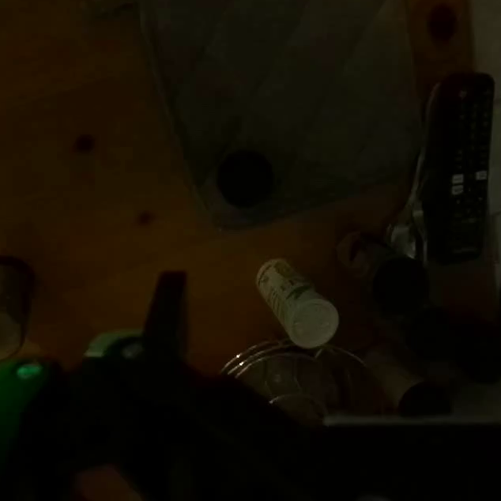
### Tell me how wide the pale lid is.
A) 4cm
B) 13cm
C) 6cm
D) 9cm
A

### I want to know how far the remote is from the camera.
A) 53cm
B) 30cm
A

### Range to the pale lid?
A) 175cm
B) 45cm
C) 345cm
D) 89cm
B

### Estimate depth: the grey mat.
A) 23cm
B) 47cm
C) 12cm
B

